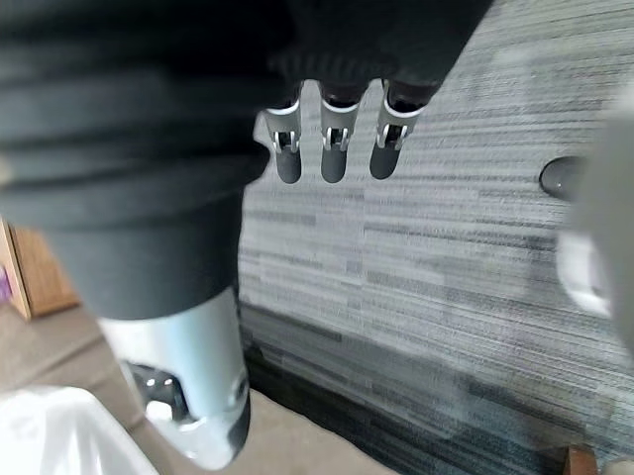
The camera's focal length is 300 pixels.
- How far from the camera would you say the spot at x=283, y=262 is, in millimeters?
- The spot at x=283, y=262 sits about 975 millimeters away.
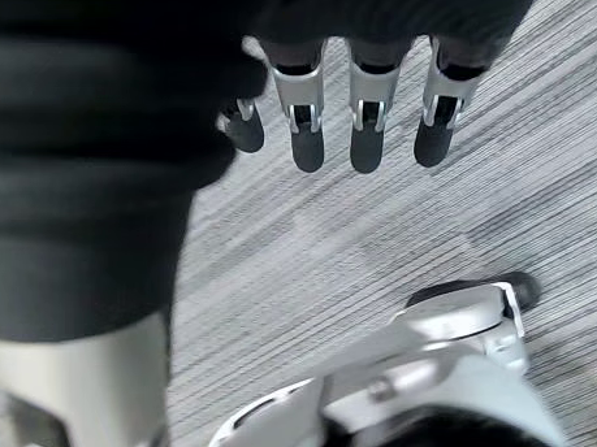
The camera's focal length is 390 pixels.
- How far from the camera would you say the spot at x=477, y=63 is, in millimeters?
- The spot at x=477, y=63 sits about 117 millimeters away.
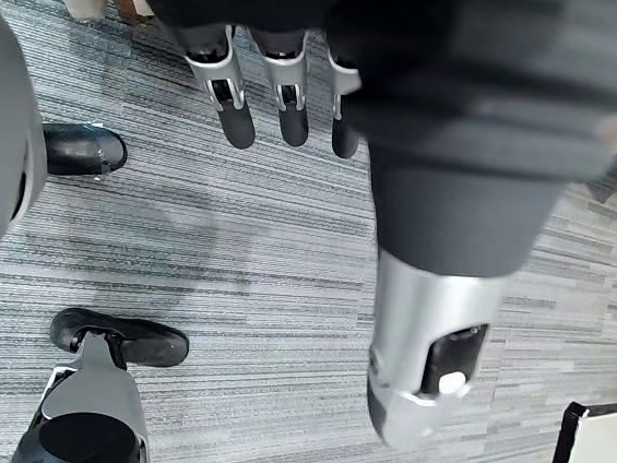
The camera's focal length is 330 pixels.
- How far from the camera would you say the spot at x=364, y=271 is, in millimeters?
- The spot at x=364, y=271 sits about 761 millimeters away.
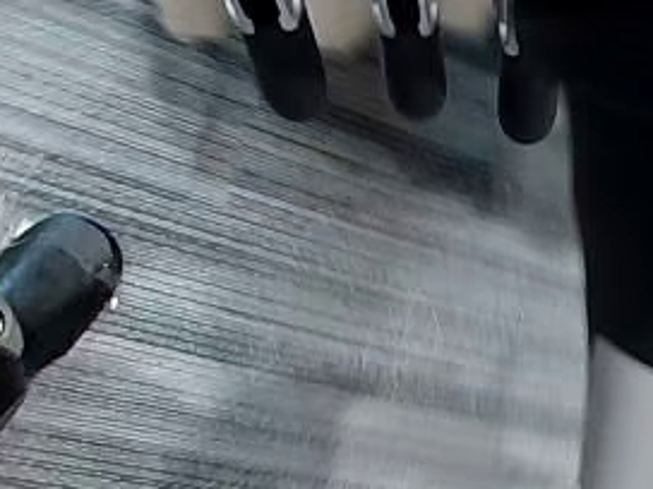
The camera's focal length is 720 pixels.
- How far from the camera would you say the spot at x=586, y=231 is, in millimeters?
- The spot at x=586, y=231 sits about 83 millimeters away.
